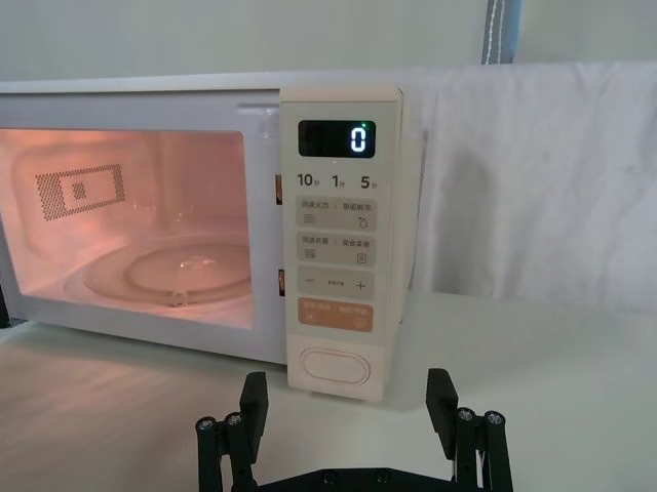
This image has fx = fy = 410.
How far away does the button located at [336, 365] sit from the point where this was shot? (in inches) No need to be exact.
About 13 in.
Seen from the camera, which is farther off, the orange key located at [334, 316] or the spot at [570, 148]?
The spot at [570, 148].
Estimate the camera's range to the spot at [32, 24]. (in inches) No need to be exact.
About 36 in.
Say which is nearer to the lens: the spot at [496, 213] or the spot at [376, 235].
The spot at [376, 235].
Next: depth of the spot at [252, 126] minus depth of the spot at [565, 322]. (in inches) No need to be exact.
About -8 in.
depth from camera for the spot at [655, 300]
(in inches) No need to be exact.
About 23 in.
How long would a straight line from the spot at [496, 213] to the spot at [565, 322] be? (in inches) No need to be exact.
About 7 in.
